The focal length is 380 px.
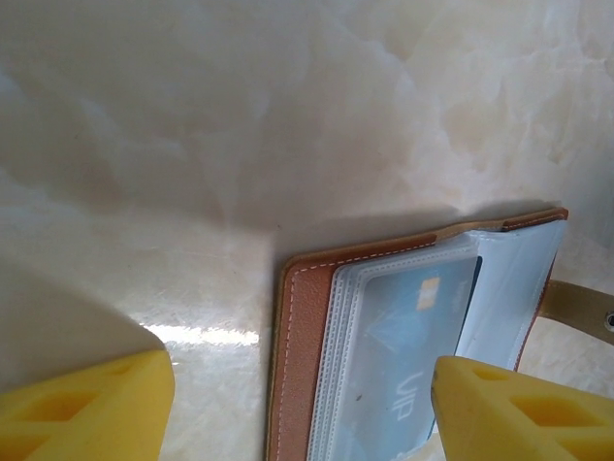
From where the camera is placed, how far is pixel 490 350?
0.568ft

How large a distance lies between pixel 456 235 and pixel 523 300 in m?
0.070

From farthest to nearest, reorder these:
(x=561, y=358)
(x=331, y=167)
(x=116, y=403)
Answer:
1. (x=561, y=358)
2. (x=331, y=167)
3. (x=116, y=403)

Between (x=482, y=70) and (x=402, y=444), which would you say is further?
(x=402, y=444)

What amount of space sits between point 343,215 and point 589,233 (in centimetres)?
19.0

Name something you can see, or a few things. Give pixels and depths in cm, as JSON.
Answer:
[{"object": "blue credit card", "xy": [408, 342], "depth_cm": 12.8}]

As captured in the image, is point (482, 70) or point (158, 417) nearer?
point (158, 417)

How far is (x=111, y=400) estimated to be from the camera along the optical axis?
66 millimetres

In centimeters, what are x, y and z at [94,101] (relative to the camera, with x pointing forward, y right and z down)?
(6.7, -3.8, -2.3)

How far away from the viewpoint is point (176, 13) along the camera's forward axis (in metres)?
0.069

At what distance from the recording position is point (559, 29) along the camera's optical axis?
0.450ft

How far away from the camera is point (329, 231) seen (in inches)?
4.26

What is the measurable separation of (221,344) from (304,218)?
40mm

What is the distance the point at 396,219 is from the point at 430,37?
0.053m

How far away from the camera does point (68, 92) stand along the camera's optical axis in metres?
0.064

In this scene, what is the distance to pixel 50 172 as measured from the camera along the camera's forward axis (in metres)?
0.066

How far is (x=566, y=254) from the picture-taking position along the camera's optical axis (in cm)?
21.4

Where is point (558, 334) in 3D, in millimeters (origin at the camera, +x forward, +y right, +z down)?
(253, 167, 69)
